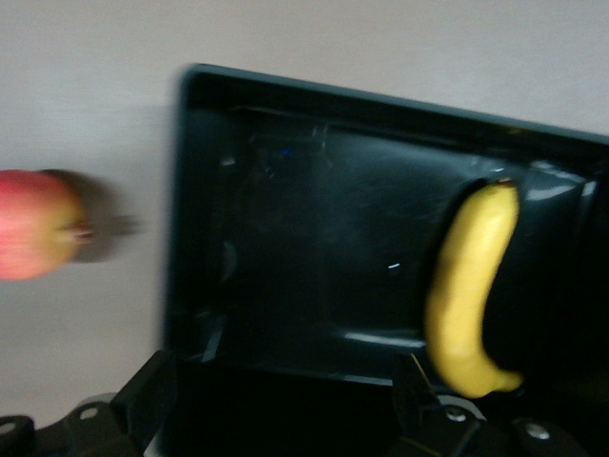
Which of the pinkish-red fruit at <33, 239> or the banana at <471, 287> would come nearer the other if slid leftward in the camera's view?
the banana
Which way would a fan aimed from the banana at <471, 287> at the pinkish-red fruit at <33, 239> push the air, left or right as seen by the camera?
left
Measured horizontally, which side edge of the photo is a longer distance from the tray at <182, 190>: left or right?
right
